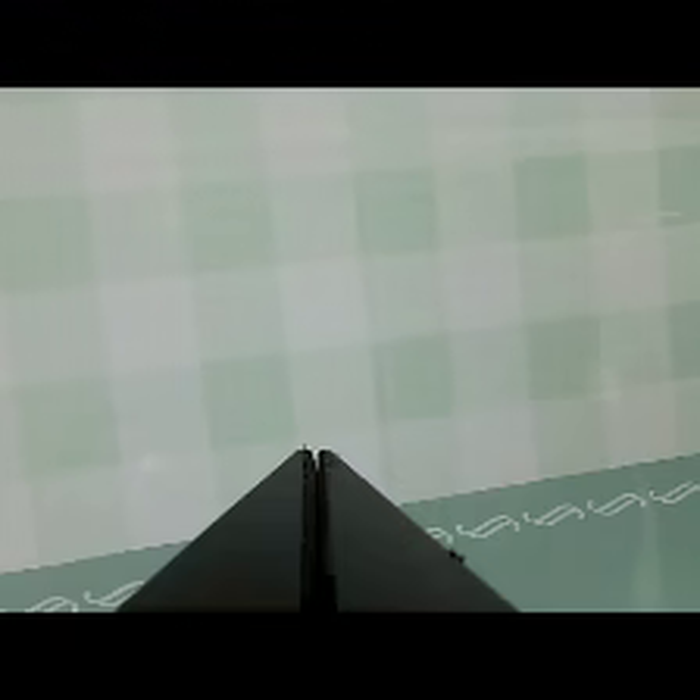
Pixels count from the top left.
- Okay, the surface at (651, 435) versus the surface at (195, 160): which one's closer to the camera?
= surface at (195, 160)
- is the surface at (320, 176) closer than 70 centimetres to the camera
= Yes.
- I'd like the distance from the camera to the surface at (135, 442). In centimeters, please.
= 33.0
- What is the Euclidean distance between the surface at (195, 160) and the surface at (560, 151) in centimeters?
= 17.7
